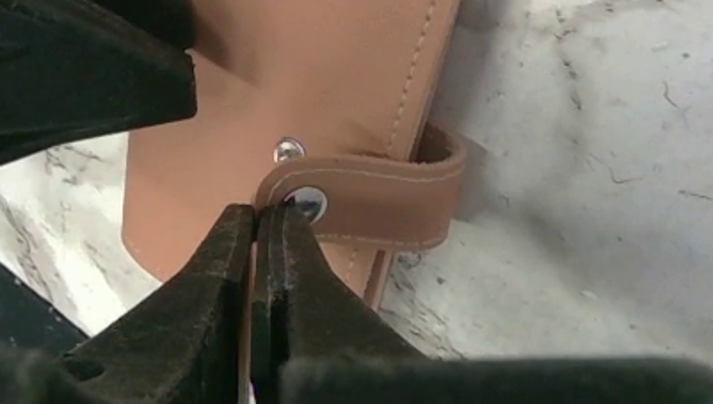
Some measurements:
Operator: Give me the depth of pixel column 32, row 164. Measure in millimetres.
Robot: 256
Operator: Report the depth value at pixel column 525, row 171. Measure in millimetres.
Robot: 157
Operator: Pixel column 232, row 20 from pixel column 390, row 111, distance in millimetres?
Robot: 41
Operator: Given 340 mm, is pixel column 232, row 20 nearer the camera than that? True or false?
Robot: true
Operator: What's the camera depth reading for pixel column 390, row 111 in millimetres?
Robot: 146
Operator: What's the z-distance of pixel column 432, row 75 from the camera in millimetres?
Robot: 138
